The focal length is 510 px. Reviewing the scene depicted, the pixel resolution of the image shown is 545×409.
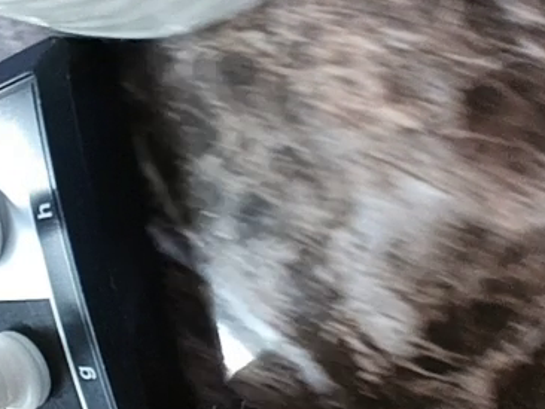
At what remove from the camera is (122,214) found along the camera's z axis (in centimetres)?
9.3

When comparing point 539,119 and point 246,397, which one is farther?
point 246,397

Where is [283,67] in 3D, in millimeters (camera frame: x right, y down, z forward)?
(2, -23, 83)

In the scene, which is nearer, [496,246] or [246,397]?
[496,246]

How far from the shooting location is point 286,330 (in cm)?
9.2

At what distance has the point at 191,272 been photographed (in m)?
0.096

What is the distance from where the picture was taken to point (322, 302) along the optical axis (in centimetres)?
8.9

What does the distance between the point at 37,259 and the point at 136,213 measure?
21 mm

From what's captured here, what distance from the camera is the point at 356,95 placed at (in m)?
0.080

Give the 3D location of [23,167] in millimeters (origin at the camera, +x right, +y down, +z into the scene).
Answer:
(-45, -6, 85)

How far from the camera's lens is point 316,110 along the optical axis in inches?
3.25

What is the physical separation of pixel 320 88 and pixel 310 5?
14 mm

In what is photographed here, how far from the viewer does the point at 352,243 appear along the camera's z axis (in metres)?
0.085

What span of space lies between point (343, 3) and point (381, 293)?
0.048 meters

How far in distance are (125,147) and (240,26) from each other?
0.106ft

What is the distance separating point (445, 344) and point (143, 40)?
0.077 m

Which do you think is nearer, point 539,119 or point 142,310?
point 539,119

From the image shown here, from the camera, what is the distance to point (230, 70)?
86 mm

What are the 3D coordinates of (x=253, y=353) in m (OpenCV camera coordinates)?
(-0.003, 0.028, 0.095)

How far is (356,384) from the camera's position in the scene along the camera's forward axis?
89 mm

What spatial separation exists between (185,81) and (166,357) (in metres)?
0.054
